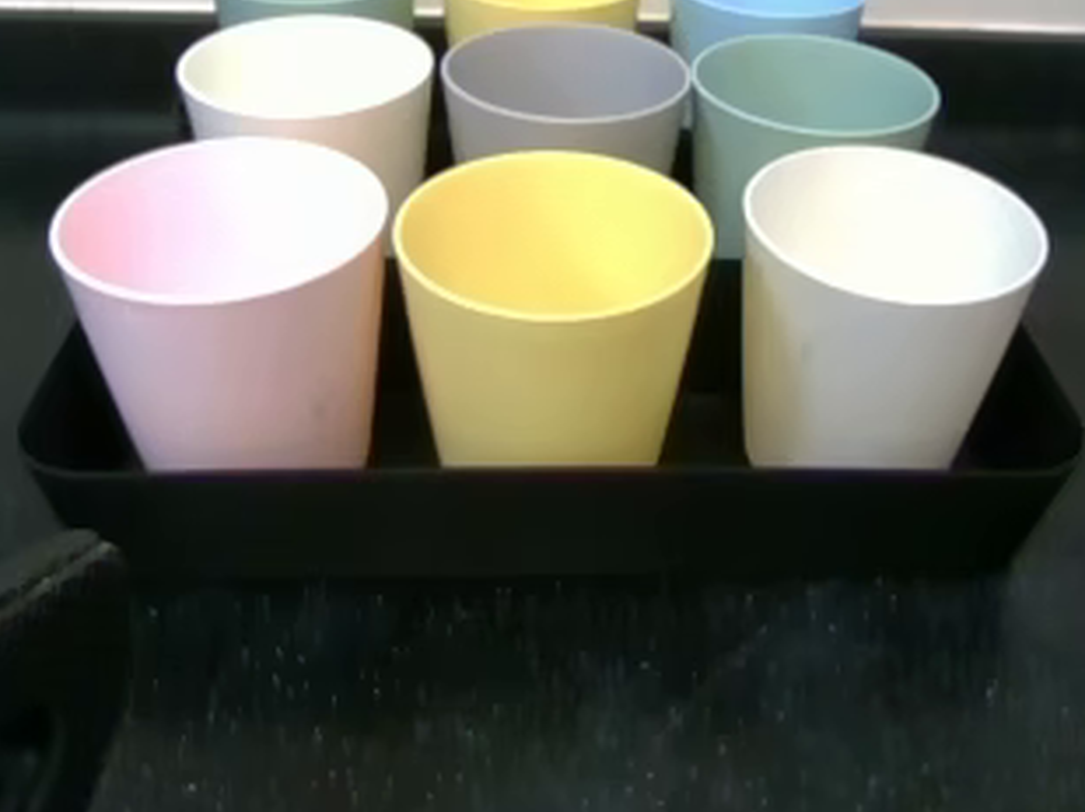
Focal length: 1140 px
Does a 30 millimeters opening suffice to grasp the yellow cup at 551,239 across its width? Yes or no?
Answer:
No
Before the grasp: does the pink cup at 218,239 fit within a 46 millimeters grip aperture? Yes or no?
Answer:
No
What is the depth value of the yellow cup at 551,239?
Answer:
~299 millimeters
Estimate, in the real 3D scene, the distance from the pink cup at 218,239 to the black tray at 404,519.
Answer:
~89 millimeters
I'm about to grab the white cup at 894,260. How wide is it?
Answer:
~65 millimeters
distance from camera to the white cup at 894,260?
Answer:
~310 millimeters
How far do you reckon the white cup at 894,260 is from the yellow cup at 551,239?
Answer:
~94 millimeters
